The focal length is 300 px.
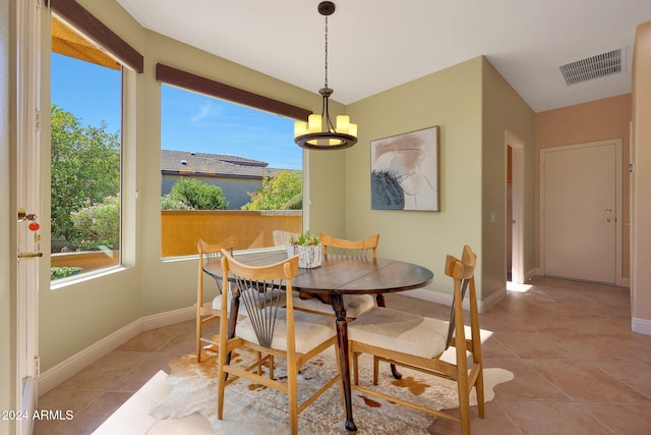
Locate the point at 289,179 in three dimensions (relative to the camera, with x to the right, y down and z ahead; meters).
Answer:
(-0.48, -0.50, 4.07)

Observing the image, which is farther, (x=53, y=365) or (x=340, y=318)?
(x=53, y=365)

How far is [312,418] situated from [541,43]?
3.80 m

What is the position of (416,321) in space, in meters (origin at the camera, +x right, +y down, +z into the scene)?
(0.49, 0.55, 1.62)

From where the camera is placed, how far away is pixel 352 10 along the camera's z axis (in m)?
2.49

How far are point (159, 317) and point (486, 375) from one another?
2761 mm

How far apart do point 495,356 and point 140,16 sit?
4.02m

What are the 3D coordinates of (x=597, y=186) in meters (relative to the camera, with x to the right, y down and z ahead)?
(4.10, -0.46, 4.57)

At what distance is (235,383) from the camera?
1.94 m

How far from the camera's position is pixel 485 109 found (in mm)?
3293

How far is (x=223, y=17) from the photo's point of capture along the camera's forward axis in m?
2.60

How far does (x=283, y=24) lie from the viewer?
2.70m

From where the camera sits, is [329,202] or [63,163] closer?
[63,163]

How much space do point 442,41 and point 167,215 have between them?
10.4 ft

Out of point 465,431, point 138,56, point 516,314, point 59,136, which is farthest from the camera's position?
point 516,314

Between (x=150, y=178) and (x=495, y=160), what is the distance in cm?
370

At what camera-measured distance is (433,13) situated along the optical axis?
253cm

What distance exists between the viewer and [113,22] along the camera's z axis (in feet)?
7.84

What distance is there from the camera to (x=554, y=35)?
2.85m

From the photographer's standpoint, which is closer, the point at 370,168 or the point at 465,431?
the point at 465,431

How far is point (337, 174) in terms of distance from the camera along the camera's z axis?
4570 mm

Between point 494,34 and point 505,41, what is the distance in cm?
21

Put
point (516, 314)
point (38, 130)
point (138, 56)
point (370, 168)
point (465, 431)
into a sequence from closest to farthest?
point (465, 431)
point (38, 130)
point (138, 56)
point (516, 314)
point (370, 168)
